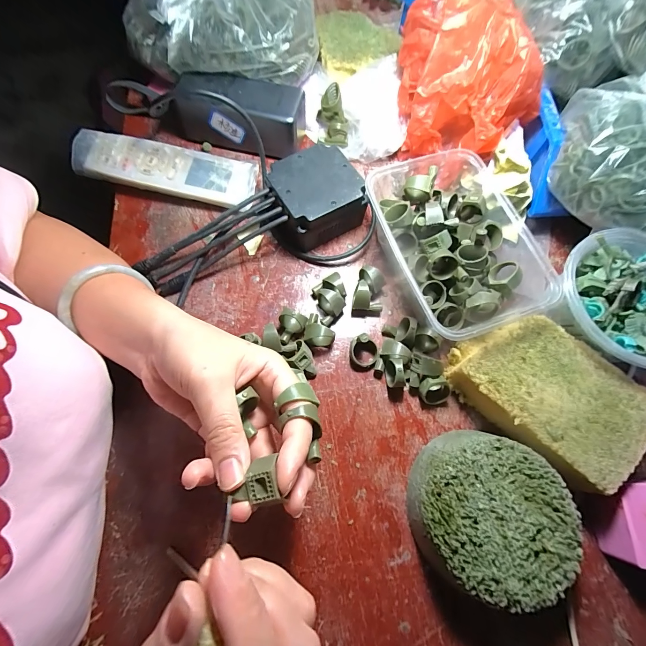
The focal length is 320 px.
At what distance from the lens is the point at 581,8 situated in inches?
10.51

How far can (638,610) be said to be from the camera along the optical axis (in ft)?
0.757

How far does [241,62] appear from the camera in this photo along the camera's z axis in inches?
12.70

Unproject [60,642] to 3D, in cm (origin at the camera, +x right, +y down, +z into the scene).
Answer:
(-14.3, 17.4, 17.3)

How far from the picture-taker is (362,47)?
365mm

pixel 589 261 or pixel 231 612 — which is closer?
pixel 231 612

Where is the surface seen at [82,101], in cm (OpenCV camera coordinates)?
(-111.5, -102.6, 147.4)

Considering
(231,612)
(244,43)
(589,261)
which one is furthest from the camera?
(244,43)

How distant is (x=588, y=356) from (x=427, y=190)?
7.45 inches

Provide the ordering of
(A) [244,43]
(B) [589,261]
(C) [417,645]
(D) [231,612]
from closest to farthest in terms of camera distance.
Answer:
(D) [231,612] < (C) [417,645] < (B) [589,261] < (A) [244,43]

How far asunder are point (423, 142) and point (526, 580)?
37.0cm

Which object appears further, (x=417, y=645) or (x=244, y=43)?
(x=244, y=43)

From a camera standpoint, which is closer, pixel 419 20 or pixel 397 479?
pixel 397 479

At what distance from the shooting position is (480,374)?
248 mm

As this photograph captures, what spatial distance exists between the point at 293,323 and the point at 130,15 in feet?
1.213

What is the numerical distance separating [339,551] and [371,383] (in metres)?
0.129

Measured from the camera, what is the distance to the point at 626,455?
226mm

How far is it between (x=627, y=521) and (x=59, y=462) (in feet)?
1.230

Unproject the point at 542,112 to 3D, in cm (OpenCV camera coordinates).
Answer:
(20.2, -19.5, 29.4)

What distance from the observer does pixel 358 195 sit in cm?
29.1

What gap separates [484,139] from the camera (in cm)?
28.8

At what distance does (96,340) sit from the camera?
236 millimetres

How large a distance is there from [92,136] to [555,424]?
0.492m
